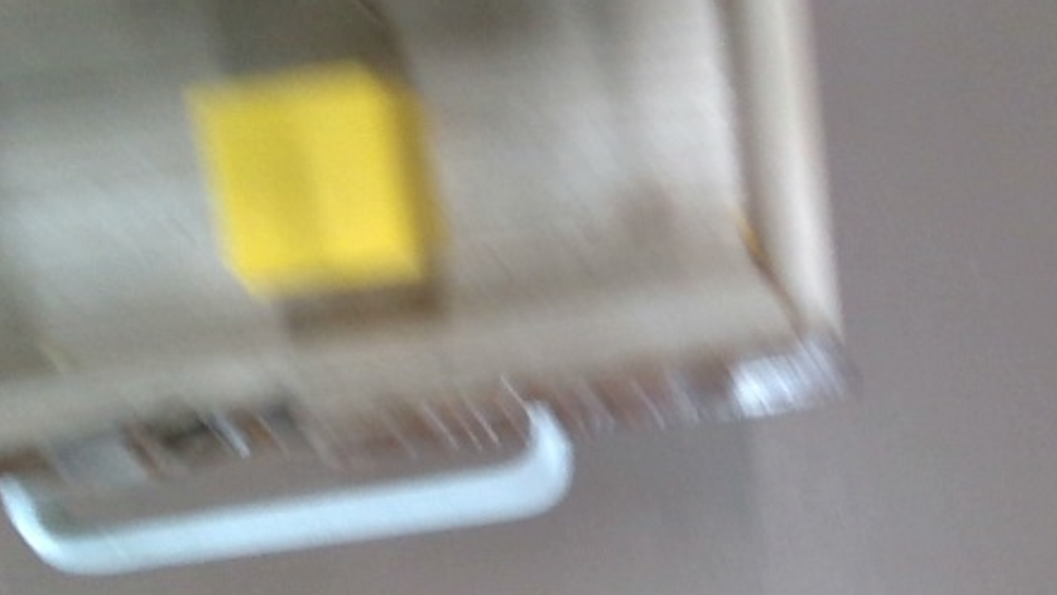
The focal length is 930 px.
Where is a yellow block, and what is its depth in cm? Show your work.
Position in the image: (315, 164)
Opposite edges: (212, 199), (427, 164)
Apparent span = sqrt((427 - 212)^2 + (199 - 164)^2) = 218 px
Actual span ≈ 5.7 cm
Depth = focal length * actual span / apparent span = 930 * 5.7 / 218 = 24.3 cm
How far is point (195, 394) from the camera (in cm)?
26.2
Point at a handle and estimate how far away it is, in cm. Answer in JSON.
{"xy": [75, 531], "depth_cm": 26.8}
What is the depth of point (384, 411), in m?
0.268
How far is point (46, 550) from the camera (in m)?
0.270
